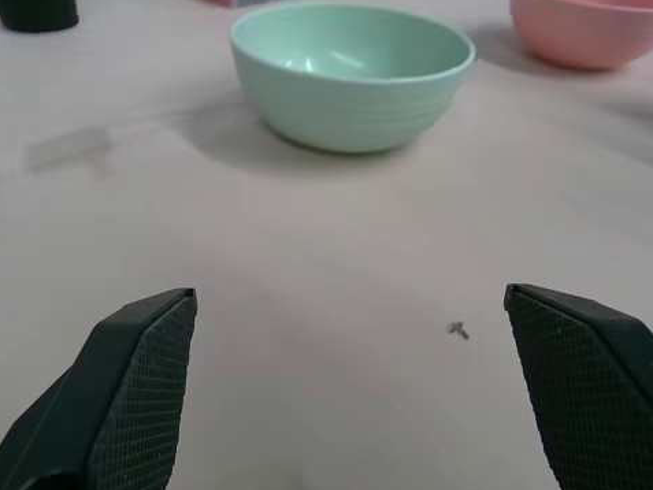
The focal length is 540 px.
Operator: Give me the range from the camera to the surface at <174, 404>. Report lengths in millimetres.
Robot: 86 mm
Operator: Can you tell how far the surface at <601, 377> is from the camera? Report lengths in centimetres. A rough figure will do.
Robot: 7 cm
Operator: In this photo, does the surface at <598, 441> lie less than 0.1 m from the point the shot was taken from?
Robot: Yep
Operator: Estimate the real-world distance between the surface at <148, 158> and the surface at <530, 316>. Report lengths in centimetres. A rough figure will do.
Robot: 26 cm
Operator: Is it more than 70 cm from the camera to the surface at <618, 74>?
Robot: Nope
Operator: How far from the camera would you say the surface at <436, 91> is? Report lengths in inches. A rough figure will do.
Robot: 11 in
